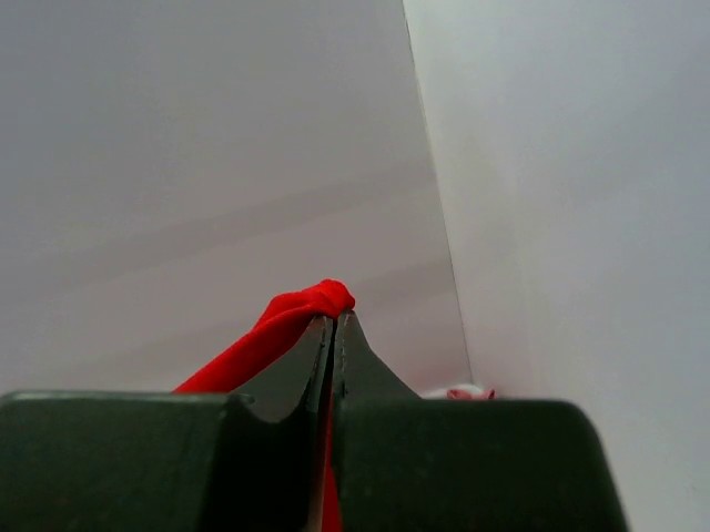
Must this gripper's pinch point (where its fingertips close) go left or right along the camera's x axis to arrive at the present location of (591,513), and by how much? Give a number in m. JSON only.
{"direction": "right", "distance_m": 0.022}

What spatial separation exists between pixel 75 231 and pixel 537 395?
73.9cm

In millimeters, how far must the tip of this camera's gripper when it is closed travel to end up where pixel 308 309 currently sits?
17

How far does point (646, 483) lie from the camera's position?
0.42m

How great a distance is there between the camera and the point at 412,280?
809mm

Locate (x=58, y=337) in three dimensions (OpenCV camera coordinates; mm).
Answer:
(-495, 108, 716)

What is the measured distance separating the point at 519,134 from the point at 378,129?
29.0cm

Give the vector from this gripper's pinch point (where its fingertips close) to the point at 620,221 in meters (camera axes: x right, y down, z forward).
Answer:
(0.233, -0.061, 0.219)

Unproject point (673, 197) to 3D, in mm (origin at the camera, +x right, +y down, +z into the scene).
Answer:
(230, -54, 310)

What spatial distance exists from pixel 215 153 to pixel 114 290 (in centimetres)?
28.2

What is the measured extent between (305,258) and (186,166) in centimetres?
24.1

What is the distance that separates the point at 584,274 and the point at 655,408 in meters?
0.14

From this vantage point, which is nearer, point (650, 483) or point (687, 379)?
point (687, 379)

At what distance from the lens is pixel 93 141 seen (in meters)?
0.65

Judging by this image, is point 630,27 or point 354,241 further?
point 354,241

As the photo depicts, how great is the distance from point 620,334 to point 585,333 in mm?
54

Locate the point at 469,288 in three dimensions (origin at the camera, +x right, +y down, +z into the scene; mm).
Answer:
(200, 28, 761)

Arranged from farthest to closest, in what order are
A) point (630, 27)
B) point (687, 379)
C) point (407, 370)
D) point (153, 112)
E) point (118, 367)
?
point (407, 370) → point (118, 367) → point (153, 112) → point (687, 379) → point (630, 27)

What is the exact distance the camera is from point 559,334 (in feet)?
1.67

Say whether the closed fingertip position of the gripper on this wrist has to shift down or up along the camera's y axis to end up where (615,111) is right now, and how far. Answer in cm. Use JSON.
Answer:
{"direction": "up", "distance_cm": 14.5}

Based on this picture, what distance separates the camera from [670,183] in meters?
0.31

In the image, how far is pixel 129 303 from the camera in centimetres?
72.1

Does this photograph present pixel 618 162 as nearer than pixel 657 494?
Yes

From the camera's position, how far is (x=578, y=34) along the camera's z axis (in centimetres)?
35.7

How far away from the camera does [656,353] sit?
0.37m

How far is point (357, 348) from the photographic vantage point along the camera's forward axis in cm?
10.6

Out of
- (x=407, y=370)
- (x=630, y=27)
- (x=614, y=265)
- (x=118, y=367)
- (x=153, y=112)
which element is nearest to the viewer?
(x=630, y=27)
